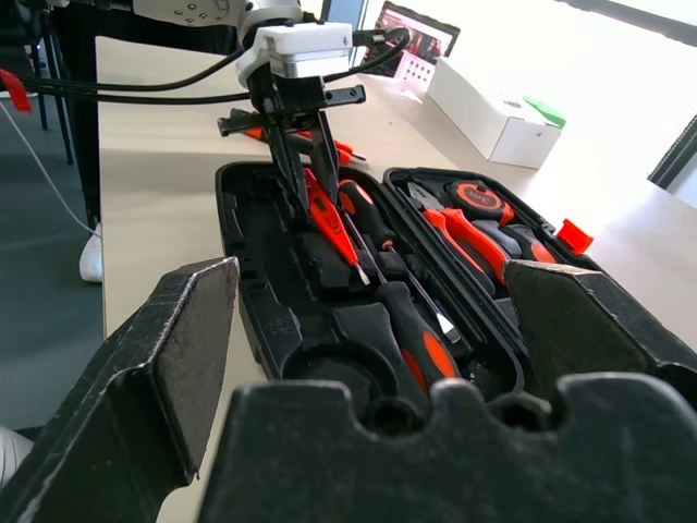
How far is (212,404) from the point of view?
7.9 cm

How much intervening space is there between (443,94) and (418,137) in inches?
6.42

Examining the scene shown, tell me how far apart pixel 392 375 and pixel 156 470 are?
0.555 feet

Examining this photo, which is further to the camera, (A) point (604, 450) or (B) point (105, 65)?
(B) point (105, 65)

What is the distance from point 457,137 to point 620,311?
0.62m

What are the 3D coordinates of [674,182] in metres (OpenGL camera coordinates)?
(0.743, 0.171, -0.950)

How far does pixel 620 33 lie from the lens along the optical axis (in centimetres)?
82.1

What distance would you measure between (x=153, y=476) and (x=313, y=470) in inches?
1.29

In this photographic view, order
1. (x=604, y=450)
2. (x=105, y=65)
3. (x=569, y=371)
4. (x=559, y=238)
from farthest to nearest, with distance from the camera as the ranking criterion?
(x=105, y=65)
(x=559, y=238)
(x=569, y=371)
(x=604, y=450)

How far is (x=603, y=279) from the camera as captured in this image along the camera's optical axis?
0.236 feet

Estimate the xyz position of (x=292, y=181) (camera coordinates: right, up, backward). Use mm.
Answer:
(-36, 56, -308)

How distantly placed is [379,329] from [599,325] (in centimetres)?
18.0

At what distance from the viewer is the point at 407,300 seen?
270mm

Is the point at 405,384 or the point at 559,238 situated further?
the point at 559,238

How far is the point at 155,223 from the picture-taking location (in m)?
0.31

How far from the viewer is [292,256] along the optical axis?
0.29 metres

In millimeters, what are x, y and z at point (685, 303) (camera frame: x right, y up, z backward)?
(328, -43, -406)

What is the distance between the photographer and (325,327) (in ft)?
0.80

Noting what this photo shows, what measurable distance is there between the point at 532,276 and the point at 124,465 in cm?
7.9

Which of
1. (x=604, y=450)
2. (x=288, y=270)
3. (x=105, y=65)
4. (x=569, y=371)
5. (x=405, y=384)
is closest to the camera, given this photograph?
(x=604, y=450)

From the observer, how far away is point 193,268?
0.08 metres

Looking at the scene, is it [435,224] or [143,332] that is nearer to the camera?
[143,332]

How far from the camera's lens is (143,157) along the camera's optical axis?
14.64 inches
